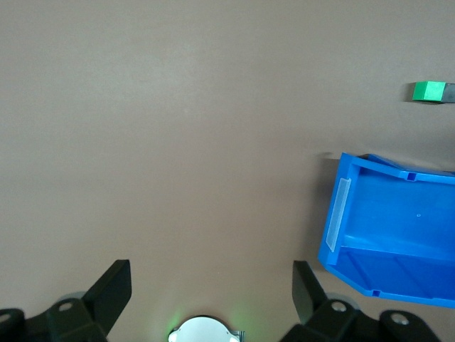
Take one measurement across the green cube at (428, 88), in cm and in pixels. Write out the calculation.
Real size ≈ 3.4 cm
Endpoints: (428, 100), (429, 81)
Apparent size = √((429 − 428)² + (100 − 81)²) = 19 px
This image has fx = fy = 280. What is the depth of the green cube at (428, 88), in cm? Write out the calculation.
Depth = focal length × real size ÷ apparent size = 280 × 3.4 ÷ 19 = 50.1 cm
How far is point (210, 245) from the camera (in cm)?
66.4
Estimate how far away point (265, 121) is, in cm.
58.1
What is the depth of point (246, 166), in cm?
60.8
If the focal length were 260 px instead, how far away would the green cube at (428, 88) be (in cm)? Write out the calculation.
Depth = focal length × real size ÷ apparent size = 260 × 3.4 ÷ 19 = 46.5 cm
